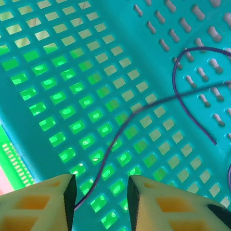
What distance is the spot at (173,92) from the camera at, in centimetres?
about 13.2 centimetres

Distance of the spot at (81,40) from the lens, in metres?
about 0.126 metres

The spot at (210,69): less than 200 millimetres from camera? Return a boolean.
true

